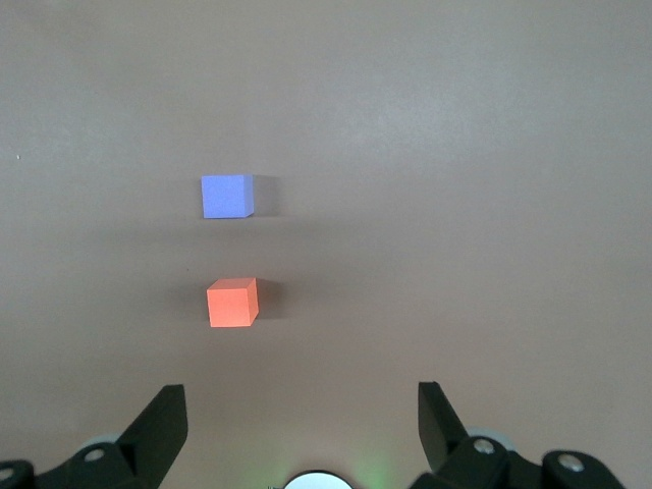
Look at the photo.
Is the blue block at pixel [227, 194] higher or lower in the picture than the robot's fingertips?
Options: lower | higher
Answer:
higher
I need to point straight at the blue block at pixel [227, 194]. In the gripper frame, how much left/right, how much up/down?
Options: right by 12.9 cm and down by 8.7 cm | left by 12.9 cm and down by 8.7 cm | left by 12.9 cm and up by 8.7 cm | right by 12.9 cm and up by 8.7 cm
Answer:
left by 12.9 cm and up by 8.7 cm
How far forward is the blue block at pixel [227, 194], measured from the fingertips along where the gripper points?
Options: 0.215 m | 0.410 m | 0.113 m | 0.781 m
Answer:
0.410 m
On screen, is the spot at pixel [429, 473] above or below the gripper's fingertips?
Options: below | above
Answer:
below
